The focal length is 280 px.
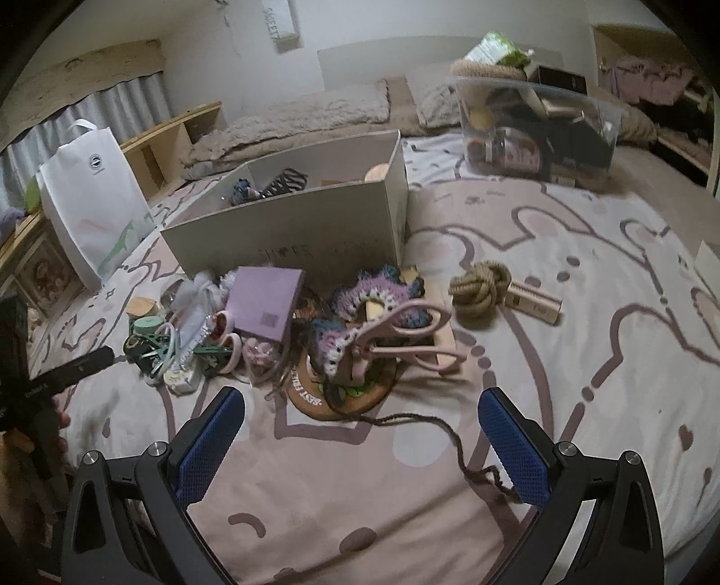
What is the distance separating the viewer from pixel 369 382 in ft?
0.703

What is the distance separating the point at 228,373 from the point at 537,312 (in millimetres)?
307

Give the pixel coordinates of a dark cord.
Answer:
(434, 419)

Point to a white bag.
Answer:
[90, 198]

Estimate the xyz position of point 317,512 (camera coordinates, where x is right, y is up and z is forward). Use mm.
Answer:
(-30, -134, 147)

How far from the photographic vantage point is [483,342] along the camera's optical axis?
223mm

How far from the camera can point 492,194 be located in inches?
16.43

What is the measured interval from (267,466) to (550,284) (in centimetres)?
32.0

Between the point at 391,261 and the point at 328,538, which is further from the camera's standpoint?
the point at 391,261

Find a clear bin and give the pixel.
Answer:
(536, 131)

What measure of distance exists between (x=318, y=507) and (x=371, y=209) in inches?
9.57

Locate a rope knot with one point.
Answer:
[479, 288]

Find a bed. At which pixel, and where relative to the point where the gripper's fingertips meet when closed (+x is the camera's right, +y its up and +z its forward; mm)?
(585, 252), offset (291, 111, 142)

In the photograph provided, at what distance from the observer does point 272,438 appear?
7.67 inches

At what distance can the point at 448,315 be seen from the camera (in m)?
0.165

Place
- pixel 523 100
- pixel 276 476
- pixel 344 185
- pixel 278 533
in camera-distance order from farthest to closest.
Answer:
pixel 523 100
pixel 344 185
pixel 276 476
pixel 278 533

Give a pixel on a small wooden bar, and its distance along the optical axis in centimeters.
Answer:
[536,304], 22.1 centimeters

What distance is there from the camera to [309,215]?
0.254 m

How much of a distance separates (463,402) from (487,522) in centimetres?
9.2

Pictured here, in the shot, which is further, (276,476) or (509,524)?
(276,476)

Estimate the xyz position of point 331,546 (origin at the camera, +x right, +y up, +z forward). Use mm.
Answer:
(-20, -149, 126)

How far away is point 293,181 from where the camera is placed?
16.27 inches

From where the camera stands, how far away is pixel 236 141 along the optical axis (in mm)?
802
